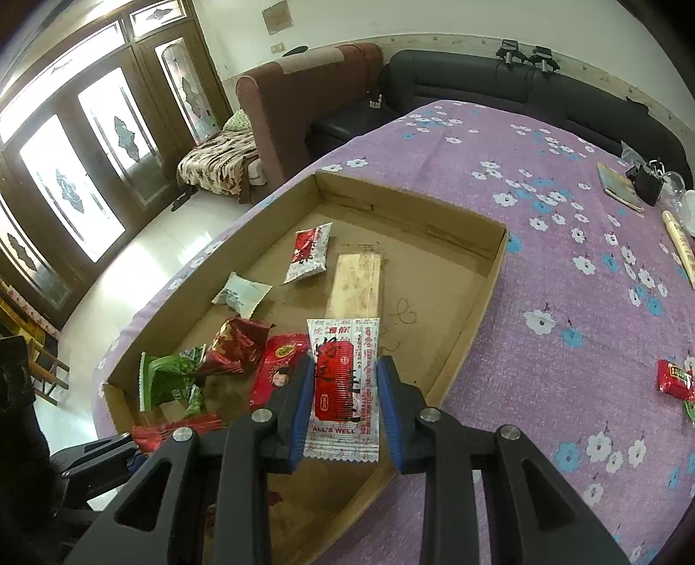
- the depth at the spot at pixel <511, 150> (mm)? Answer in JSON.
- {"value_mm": 315}
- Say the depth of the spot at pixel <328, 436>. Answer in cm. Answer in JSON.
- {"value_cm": 10.8}
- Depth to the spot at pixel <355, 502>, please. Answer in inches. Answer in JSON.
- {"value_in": 4.1}
